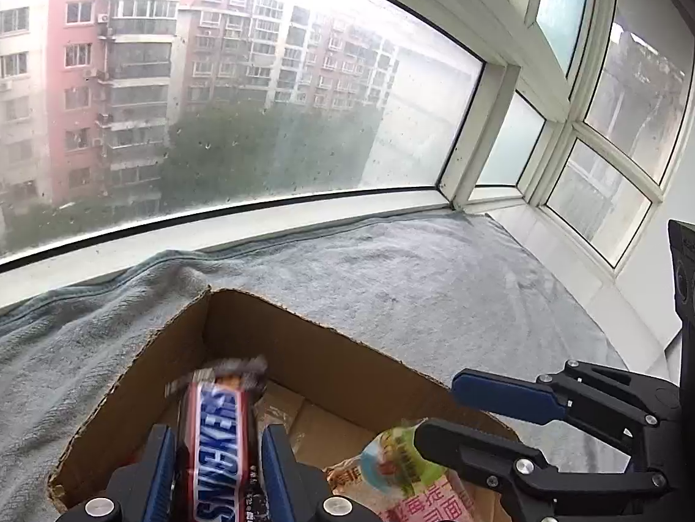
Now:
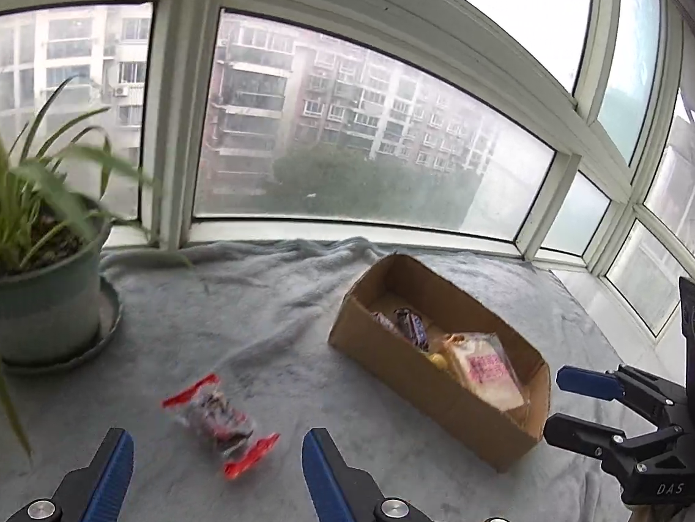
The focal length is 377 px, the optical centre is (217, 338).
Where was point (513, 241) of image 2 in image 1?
[436, 186]
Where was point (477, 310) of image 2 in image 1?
[393, 375]
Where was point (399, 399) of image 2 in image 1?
out of view
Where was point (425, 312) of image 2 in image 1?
[291, 384]
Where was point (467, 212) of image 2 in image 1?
[364, 161]
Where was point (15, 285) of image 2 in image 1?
out of view
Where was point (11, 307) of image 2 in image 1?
out of view
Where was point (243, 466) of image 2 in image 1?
out of view
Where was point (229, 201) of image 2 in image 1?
out of view
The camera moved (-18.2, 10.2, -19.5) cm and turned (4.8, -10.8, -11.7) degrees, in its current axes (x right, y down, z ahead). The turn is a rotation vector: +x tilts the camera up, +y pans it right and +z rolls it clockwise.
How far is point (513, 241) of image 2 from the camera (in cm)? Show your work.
Same point in image 1: (436, 186)
Lens distortion: too large to triangulate
Depth by eye ≈ 71.5 cm
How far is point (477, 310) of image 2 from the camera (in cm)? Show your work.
Same point in image 1: (393, 375)
Lens distortion: too large to triangulate
Depth by eye ≈ 38.9 cm
